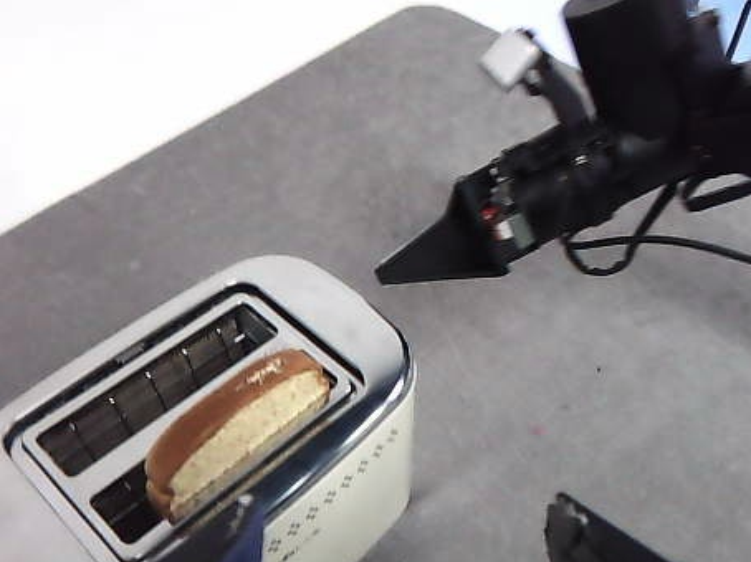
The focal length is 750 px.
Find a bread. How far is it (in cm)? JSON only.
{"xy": [280, 389], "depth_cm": 37.5}
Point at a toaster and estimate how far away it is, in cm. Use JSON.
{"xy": [52, 518], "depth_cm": 37.8}
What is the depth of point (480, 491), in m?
0.590
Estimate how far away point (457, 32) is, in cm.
100.2
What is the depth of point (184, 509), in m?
0.368
